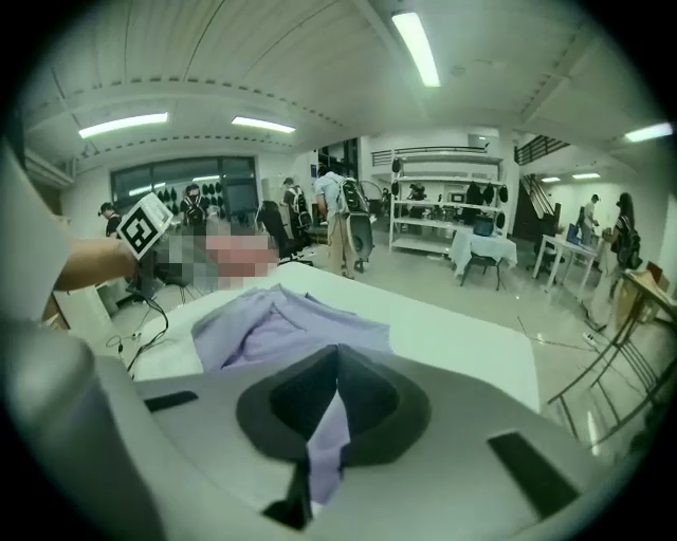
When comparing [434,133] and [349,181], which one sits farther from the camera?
[434,133]

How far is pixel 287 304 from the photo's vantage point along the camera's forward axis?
35.9 centimetres

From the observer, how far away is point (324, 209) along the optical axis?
5.489ft

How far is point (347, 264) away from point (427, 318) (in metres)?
1.69

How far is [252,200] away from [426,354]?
499.5 cm

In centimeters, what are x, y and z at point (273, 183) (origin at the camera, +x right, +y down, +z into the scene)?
(-163.3, -218.3, 365.4)

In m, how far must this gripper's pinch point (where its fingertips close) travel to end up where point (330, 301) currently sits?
0.29

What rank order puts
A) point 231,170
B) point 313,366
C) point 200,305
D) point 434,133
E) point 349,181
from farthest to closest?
point 434,133 → point 231,170 → point 349,181 → point 200,305 → point 313,366

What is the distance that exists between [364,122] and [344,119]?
1.436ft

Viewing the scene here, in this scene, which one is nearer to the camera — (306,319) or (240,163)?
(306,319)

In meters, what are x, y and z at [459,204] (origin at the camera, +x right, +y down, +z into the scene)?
(2.045, -1.068, 2.178)

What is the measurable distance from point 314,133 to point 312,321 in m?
4.52

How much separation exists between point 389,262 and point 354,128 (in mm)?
3214

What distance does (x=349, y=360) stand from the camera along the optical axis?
0.271ft

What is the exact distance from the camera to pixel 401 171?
9.030 feet

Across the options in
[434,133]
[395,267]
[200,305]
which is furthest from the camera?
[434,133]

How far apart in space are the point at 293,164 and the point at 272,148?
0.86 metres

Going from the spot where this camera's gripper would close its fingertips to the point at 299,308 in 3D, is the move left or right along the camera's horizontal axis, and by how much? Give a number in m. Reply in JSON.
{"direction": "left", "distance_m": 0.078}

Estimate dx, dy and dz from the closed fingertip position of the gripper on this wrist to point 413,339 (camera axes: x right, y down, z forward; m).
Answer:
(0.146, 0.078, 0.156)

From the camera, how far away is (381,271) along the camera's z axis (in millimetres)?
2396

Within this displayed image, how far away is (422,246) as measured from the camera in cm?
285.1

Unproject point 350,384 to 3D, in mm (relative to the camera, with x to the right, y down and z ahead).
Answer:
(8, 66, 79)

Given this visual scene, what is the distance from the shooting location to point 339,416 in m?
0.15

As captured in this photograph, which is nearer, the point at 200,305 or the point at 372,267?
the point at 200,305

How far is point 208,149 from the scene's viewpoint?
2.57m

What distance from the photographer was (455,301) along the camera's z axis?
1530 millimetres

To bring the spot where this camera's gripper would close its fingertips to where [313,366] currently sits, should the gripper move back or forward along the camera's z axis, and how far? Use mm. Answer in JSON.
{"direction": "back", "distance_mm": 30}
